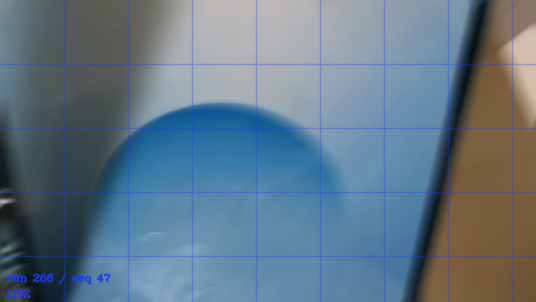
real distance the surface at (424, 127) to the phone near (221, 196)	3.4 centimetres.
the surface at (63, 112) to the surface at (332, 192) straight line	4.5 centimetres.
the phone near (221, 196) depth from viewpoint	7.2 centimetres.
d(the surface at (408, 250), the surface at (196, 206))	3.8 centimetres.
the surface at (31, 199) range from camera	7.1 centimetres.
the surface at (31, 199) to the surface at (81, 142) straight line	1.4 centimetres.
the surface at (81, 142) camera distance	6.8 centimetres.
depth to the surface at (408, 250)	7.9 centimetres.
